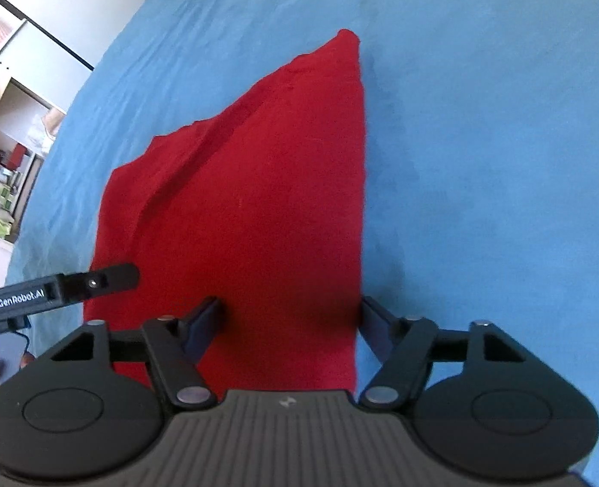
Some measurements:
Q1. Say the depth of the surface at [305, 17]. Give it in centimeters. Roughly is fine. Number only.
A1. 26

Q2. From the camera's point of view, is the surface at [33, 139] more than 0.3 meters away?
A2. yes

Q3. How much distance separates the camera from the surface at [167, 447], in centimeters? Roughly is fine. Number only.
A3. 4

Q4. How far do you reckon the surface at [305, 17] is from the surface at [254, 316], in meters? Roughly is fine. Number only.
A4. 0.29

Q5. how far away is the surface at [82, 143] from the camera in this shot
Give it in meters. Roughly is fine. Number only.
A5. 0.39

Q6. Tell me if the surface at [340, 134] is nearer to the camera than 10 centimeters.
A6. no

